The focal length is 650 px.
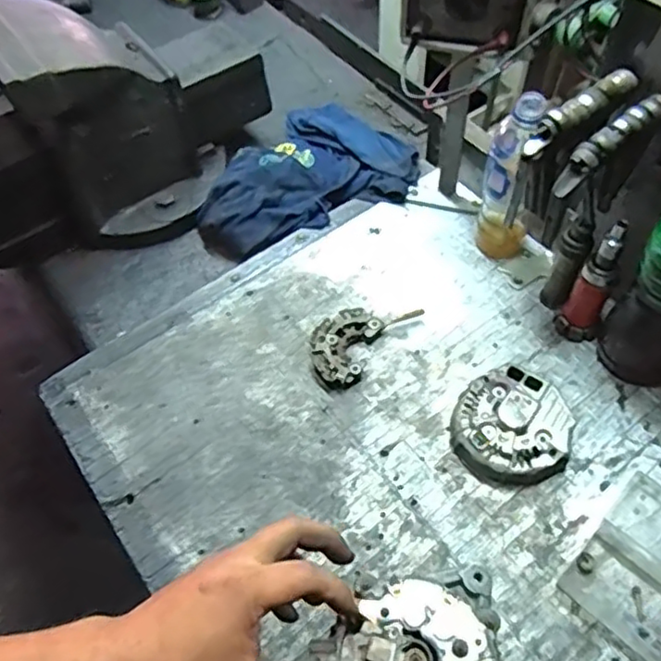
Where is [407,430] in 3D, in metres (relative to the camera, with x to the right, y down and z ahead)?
(0.080, 0.103, 0.673)

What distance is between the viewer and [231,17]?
1.177 m

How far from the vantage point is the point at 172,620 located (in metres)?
0.389

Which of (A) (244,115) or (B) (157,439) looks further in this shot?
(A) (244,115)

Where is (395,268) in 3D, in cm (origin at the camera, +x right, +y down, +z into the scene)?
(8.0, -7.7, 79.7)

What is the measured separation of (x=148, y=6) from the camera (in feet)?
4.018

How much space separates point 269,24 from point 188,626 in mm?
1036

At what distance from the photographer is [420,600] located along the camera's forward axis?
436 millimetres

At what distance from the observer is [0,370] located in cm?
170.9

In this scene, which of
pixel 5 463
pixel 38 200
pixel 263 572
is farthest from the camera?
pixel 5 463

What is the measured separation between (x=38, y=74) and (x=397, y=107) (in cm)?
53.9

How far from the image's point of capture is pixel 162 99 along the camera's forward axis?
2.584 ft

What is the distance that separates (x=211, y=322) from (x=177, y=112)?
0.906ft

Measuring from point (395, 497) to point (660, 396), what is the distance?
299 mm

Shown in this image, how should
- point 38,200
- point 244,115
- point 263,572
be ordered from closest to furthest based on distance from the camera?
1. point 263,572
2. point 38,200
3. point 244,115

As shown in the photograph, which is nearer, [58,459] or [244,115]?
[244,115]

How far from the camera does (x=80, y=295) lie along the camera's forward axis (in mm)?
818

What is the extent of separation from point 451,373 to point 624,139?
29.2cm

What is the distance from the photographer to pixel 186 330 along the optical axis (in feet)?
2.487

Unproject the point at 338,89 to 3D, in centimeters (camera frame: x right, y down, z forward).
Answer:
(1.3, -39.5, 106.6)

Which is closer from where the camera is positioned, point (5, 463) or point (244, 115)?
point (244, 115)

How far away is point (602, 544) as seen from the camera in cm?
59.6

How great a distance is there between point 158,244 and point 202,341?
189 millimetres
